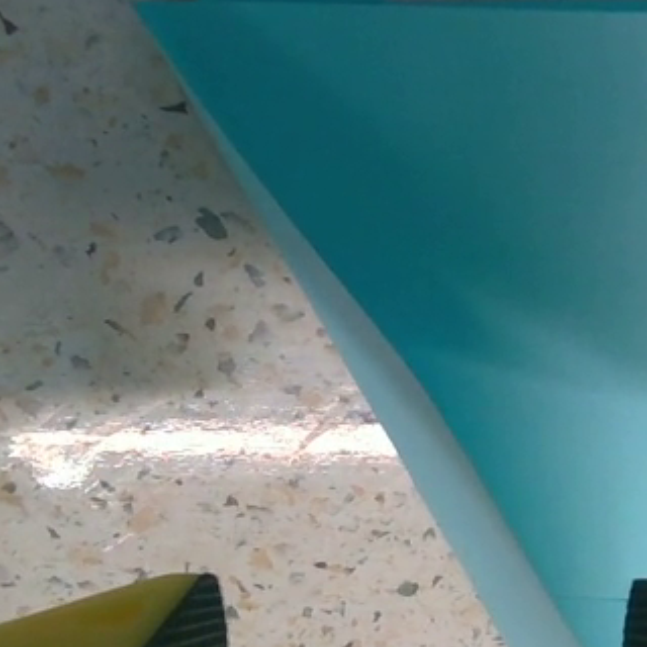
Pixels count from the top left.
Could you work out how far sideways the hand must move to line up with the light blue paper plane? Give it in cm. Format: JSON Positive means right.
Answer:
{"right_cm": 1.5}
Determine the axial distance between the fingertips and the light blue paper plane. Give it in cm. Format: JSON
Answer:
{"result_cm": 3.9}
